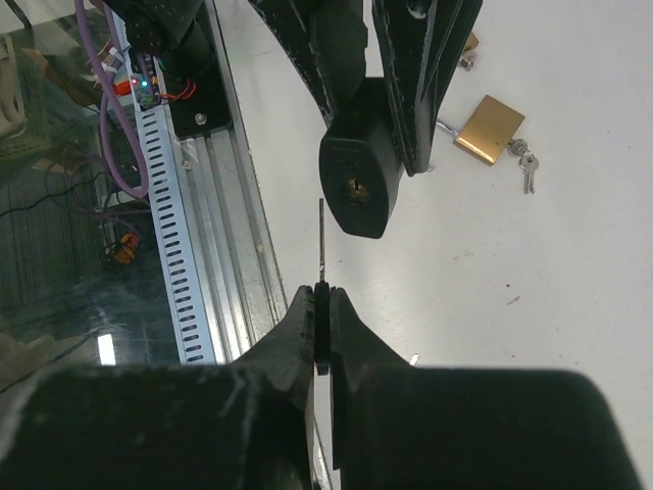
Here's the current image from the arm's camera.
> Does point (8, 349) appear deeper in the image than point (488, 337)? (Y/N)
Y
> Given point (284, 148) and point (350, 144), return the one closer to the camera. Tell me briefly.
Point (350, 144).
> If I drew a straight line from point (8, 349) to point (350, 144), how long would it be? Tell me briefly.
50.6 inches
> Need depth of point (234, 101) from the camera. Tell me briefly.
Depth: 18.8 inches.
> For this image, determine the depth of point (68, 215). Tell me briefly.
Depth: 46.4 inches.
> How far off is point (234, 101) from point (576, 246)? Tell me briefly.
Straight line: 16.6 inches.
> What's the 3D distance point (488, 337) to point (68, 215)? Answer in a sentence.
My estimate is 48.5 inches.
